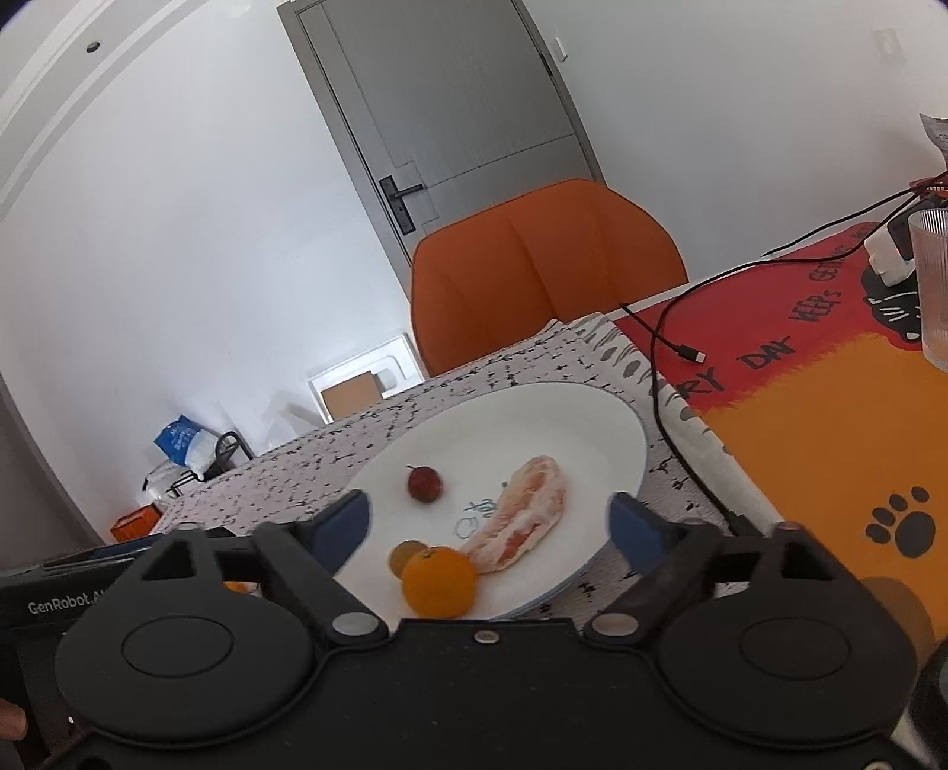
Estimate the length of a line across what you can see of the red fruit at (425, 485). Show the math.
True span ≈ 2.5 cm
Edge pixels: (425, 466), (425, 503)
Span in pixels = 503 - 466 = 37 px
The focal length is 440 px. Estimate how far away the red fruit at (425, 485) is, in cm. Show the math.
Distance = focal length · true span / span in pixels = 440 · 2.5 / 37 = 29.7 cm
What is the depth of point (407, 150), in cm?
145.0
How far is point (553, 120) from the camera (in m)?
1.445
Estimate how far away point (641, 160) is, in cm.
117.4
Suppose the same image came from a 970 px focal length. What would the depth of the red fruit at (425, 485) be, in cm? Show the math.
Distance = focal length · true span / span in pixels = 970 · 2.5 / 37 = 65.5 cm
